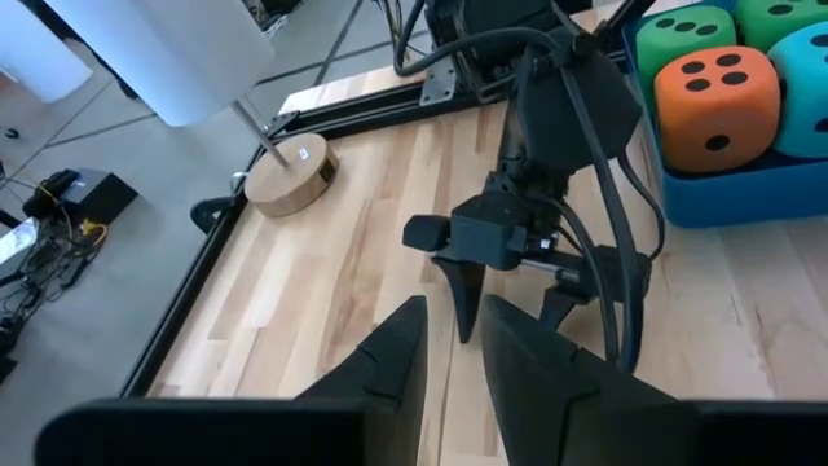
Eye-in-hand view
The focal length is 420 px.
**Question:** Gripper's trailing side when heading for the turquoise die at <797, 53>, camera view: left or right?
**Answer:** left

**Question:** If an object at the centre and the turquoise die at <797, 53> were listed from right to left, would the turquoise die at <797, 53> be listed before or after the centre object?
**Answer:** before

